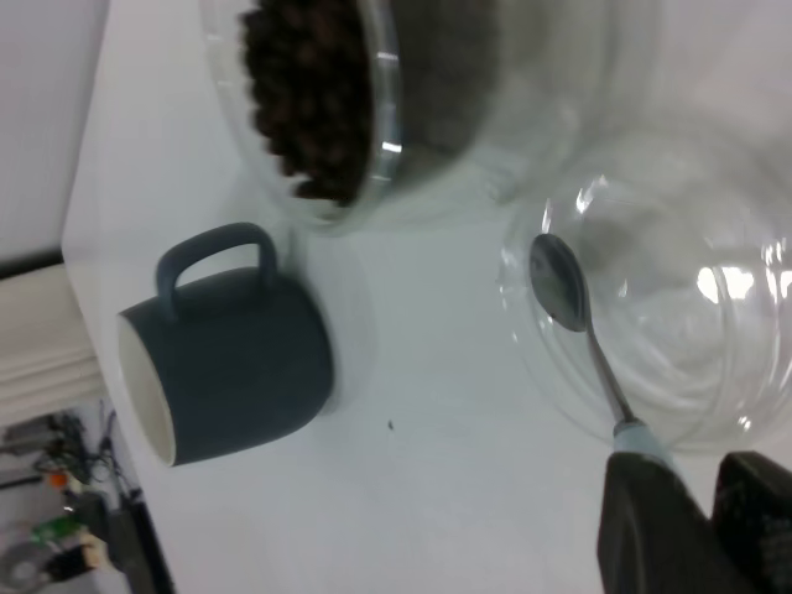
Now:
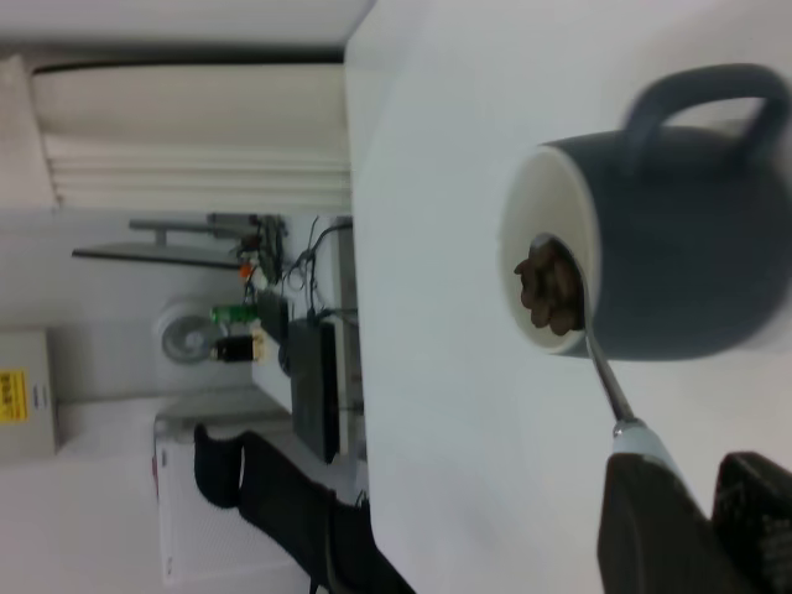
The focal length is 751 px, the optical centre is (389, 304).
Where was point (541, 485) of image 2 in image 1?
[284, 580]
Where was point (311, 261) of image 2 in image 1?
[108, 448]
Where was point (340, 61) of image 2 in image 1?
[62, 261]
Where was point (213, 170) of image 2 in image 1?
out of view
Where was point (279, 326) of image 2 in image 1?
[100, 523]
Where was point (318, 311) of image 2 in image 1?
[127, 494]
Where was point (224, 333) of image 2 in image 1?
[55, 550]
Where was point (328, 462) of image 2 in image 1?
out of view
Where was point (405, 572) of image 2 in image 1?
out of view
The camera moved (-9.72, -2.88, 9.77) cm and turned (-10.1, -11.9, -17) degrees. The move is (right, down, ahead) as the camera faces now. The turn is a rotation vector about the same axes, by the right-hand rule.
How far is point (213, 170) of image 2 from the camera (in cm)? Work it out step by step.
In image 1: out of view, so can't triangulate
Depth by eye: about 86.0 cm
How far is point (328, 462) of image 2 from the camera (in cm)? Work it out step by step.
In image 1: out of view, so can't triangulate
Depth by eye: about 137.8 cm
